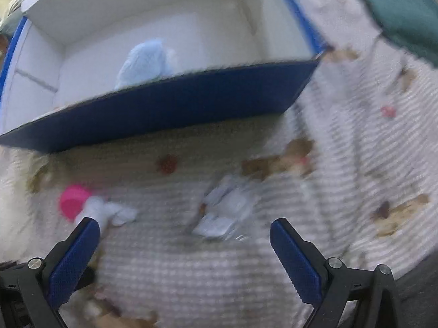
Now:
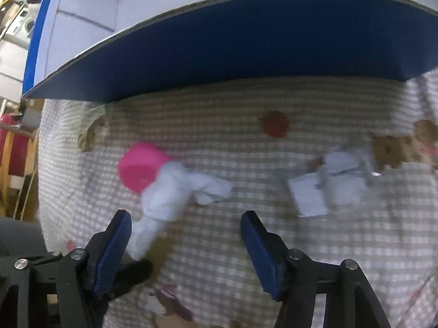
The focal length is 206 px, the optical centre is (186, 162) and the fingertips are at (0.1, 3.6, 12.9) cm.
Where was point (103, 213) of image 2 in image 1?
[50, 240]
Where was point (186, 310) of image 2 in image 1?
[114, 308]
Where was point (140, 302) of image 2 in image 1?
[79, 307]
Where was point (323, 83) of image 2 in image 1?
[204, 130]
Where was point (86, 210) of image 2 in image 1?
[35, 240]
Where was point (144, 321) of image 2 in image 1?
[86, 323]
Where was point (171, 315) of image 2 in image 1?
[105, 314]
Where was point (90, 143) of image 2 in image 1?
[36, 186]
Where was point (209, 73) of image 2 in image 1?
[119, 131]
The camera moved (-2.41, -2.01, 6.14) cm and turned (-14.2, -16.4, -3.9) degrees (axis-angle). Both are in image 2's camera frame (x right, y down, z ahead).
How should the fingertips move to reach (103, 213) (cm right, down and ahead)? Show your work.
Same point in image 1: (50, 240)
Lens distortion: too large to triangulate
Depth ≈ 17.8 cm
Right of the camera ≈ -7.8 cm
Down from the camera ≈ 4.8 cm
From the fingertips = (right, down, depth) - fingertips = (-7.8, 4.8, 17.8) - (0.1, 3.6, 12.9) = (-7.9, 1.2, 4.9) cm
Would the fingertips close on that exact spot? no
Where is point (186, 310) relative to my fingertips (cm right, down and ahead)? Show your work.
Same point in image 1: (114, 308)
Lens distortion: large, but it has little effect on this depth
Without the rotation = (114, 308) rotated by (14.2, 16.4, 3.9) degrees = (174, 234)
Parallax in y = 234 - 310 = -76 px
Pixels from centre = 234 - 162 = 72 px
Depth = (focal length * move down - pixels from centre * move ahead) / parallax = (206 * (-2.01) - 72 * 6.14) / (-76) = (-414.06 - 442.08) / (-76) = -856.14 / (-76) = 11.3 cm
Right of the camera ≈ 0.0 cm
Down from the camera ≈ 10.1 cm
From the fingertips = (right, down, depth) - fingertips = (0.0, 10.1, 11.3) - (0.1, 3.6, 12.9) = (-0.1, 6.5, -1.6) cm
Would the fingertips close on that exact spot? no
